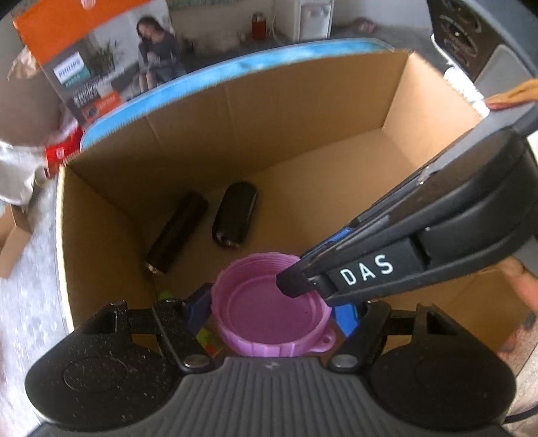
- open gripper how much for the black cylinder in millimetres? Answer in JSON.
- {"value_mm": 26}
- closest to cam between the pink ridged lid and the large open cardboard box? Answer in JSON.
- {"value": "pink ridged lid"}
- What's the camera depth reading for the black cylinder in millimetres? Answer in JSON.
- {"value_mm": 215}
